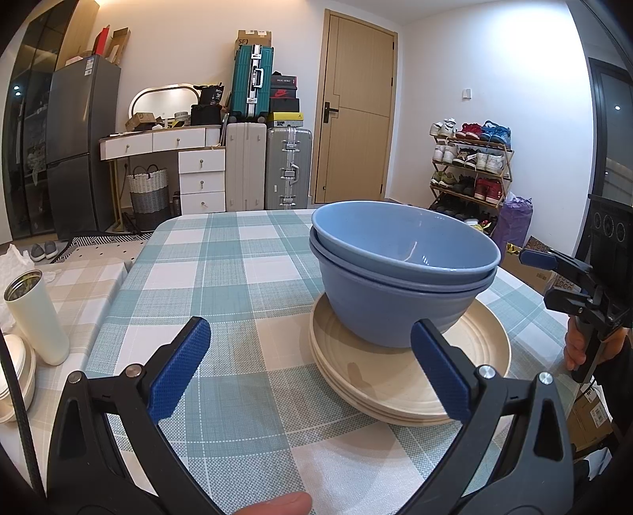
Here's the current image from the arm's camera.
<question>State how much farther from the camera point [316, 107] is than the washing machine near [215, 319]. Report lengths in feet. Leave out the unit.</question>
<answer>no washing machine in this image</answer>
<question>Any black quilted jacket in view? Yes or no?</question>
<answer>no</answer>
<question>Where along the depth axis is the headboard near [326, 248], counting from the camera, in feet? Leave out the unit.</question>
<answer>no headboard in this image</answer>
<question>Any idea how far point [339, 182] is from the teal-and-white checked tablecloth near [237, 269], in feet? Leave out the unit.</question>
<answer>7.6</answer>
<question>Please identify which of point [408, 189] and point [146, 204] is nearest the camera.</question>
<answer>point [146, 204]</answer>
